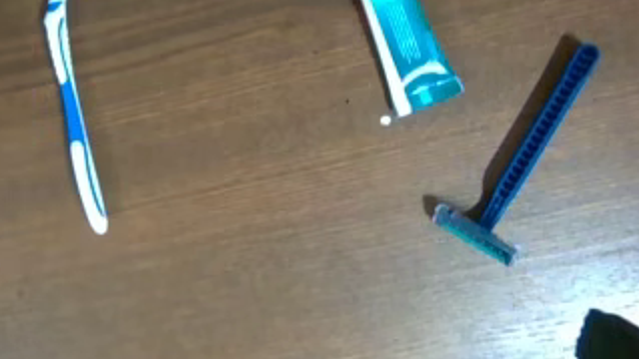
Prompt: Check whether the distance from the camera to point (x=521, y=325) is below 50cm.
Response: yes

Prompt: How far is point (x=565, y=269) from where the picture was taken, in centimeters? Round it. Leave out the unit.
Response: 36

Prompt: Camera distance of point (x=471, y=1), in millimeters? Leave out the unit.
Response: 340

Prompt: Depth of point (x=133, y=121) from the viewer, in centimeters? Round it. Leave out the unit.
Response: 33

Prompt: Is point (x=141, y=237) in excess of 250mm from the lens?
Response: yes

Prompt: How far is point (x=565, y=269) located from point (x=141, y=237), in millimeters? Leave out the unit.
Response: 220

